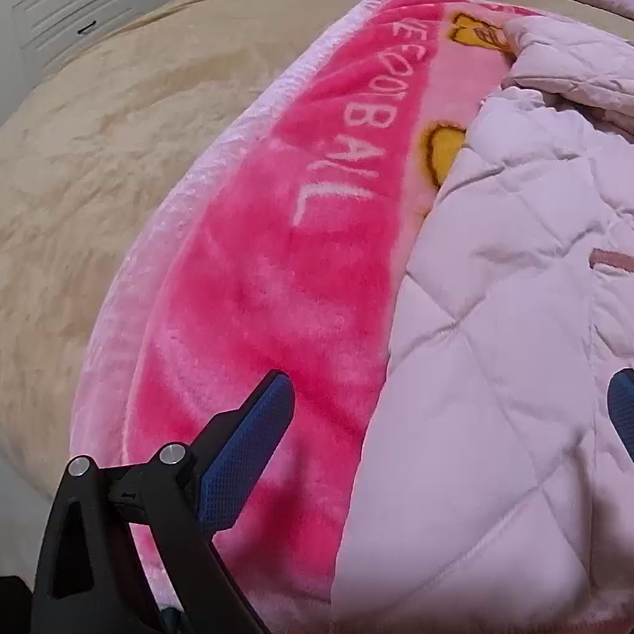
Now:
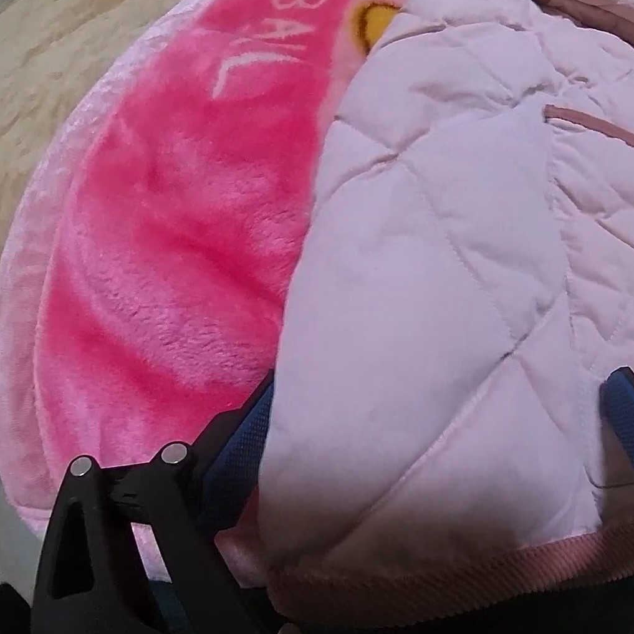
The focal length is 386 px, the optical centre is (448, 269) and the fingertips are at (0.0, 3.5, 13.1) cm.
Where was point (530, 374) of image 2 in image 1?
[550, 501]
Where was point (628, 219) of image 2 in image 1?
out of view
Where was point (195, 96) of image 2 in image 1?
[277, 222]
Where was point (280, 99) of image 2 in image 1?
[355, 239]
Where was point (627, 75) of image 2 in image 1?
out of view
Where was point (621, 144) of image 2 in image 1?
out of view
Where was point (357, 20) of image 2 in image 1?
[424, 145]
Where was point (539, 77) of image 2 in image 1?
[587, 221]
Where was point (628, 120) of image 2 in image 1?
out of view
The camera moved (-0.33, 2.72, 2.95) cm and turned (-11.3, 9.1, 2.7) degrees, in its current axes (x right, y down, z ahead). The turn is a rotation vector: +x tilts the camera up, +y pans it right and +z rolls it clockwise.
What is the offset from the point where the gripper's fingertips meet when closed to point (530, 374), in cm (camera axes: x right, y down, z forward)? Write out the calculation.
Match in image 1: (550, 501)
Lens distortion: too large to triangulate
Depth ≈ 9.7 cm
Right of the camera = (x - centre x) * depth / focal length = (530 - 448) * 9.7 / 386 = 2.1 cm
Down from the camera = (y - centre y) * depth / focal length = (374 - 269) * 9.7 / 386 = 2.6 cm
From the fingertips = (right, down, depth) - fingertips = (2.1, 2.6, 9.7) - (0.0, 3.5, 13.1) = (2.1, -0.9, -3.4) cm
Between the fingers? maybe
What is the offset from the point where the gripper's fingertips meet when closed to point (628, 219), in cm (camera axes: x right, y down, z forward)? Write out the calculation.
Match in image 1: out of view, so can't triangulate
Depth ≈ 14.7 cm
Right of the camera ≈ 7.5 cm
Down from the camera ≈ -2.1 cm
From the fingertips = (right, down, depth) - fingertips = (7.5, -2.1, 14.7) - (0.0, 3.5, 13.1) = (7.5, -5.6, 1.6) cm
Between the fingers? no
